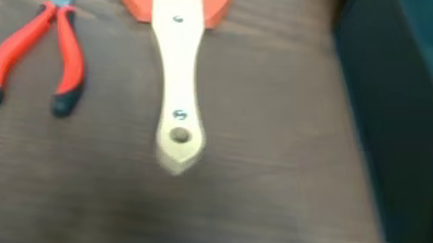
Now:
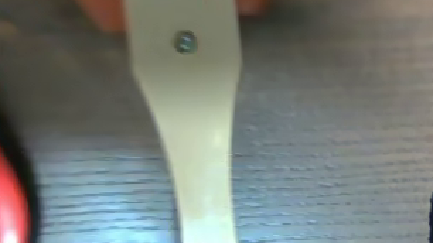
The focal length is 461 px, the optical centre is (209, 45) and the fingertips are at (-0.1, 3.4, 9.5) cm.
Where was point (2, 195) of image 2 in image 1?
[72, 60]
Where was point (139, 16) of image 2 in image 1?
[159, 7]
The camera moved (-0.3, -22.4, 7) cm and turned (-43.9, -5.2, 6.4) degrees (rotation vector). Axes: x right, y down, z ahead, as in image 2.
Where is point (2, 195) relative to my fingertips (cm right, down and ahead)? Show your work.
Same point in image 1: (72, 60)
Lens distortion: small
Without the rotation = (72, 60) rotated by (43.9, 5.2, -6.4) degrees = (61, -343)
Shift in y = -343 − 195 = -538 px
Pixels from centre = -343 − 45 = -388 px
Depth = (focal length × move down − pixels from centre × move ahead) / shift = (461 × (-22.4) − (-388) × 7) / (-538) = (-10326.4 − (-2716)) / (-538) = -7610.4 / (-538) = 14.1 cm
Right of the camera = (x − centre x) × depth / focal length = (2 − 209) × 14.1 / 461 = -6.3 cm
Down from the camera = (y − centre y) × depth / focal length = (195 − 45) × 14.1 / 461 = 4.6 cm
From the fingertips = (right, down, depth) − fingertips = (-6.3, 4.6, 14.1) − (-0.1, 3.4, 9.5) = (-6.2, 1.2, 4.6) cm
Between the fingers? no
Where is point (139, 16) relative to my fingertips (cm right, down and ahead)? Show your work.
Same point in image 1: (159, 7)
Lens distortion: small
Without the rotation = (159, 7) rotated by (43.9, 5.2, -6.4) degrees = (156, -466)
Shift in y = -466 − 16 = -482 px
Pixels from centre = -466 − 45 = -511 px
Depth = (focal length × move down − pixels from centre × move ahead) / shift = (461 × (-22.4) − (-511) × 7) / (-482) = (-10326.4 − (-3577)) / (-482) = -6749.4 / (-482) = 14.0 cm
Right of the camera = (x − centre x) × depth / focal length = (139 − 209) × 14.0 / 461 = -2.1 cm
Down from the camera = (y − centre y) × depth / focal length = (16 − 45) × 14.0 / 461 = -0.9 cm
From the fingertips = (right, down, depth) − fingertips = (-2.1, -0.9, 14.0) − (-0.1, 3.4, 9.5) = (-2.0, -4.3, 4.5) cm
Between the fingers? no
